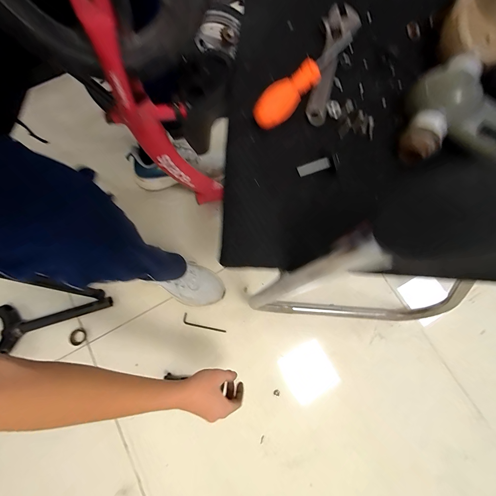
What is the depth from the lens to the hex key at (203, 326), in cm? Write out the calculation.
Edges: (183, 314), (225, 333)
Physical size across the line of sight ≈ 12.6 cm
Size in pixels = √((225 − 183)² + (333 − 314)²) = 46 px
Focal length ≈ 260 px
Distance = focal length × physical size / size in pixels = 260 × 12.6 / 46 = 71.2 cm
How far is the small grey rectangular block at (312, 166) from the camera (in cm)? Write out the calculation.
Edges: (297, 172), (330, 161)
Physical size across the line of sight ≈ 4.0 cm
Size in pixels = √((330 − 297)² + (172 − 161)²) = 35 px
Distance = focal length × physical size / size in pixels = 260 × 4.0 / 35 = 29.7 cm
